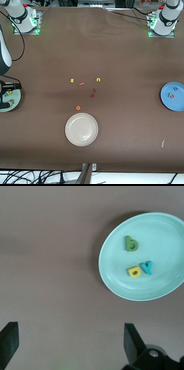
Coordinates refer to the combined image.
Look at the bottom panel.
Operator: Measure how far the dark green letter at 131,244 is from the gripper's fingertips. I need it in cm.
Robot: Around 25.1 cm.
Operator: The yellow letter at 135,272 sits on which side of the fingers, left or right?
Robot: Right.
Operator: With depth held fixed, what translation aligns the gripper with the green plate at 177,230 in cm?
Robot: Right 19.4 cm / up 9.8 cm.
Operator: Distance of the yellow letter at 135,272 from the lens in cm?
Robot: Around 40.2 cm.
